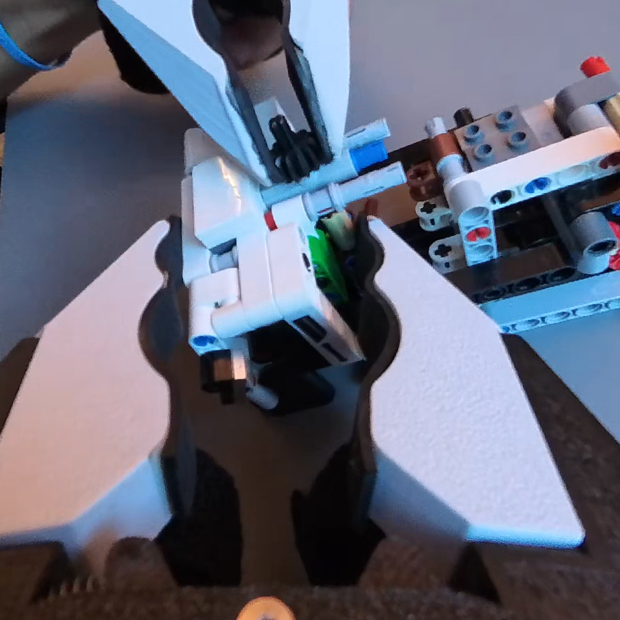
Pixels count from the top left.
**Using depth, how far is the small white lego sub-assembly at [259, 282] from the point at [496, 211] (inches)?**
2.7

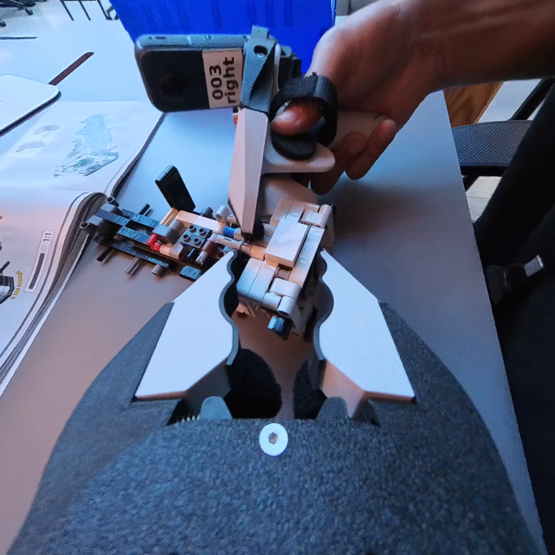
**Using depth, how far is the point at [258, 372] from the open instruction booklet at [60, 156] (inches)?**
13.7

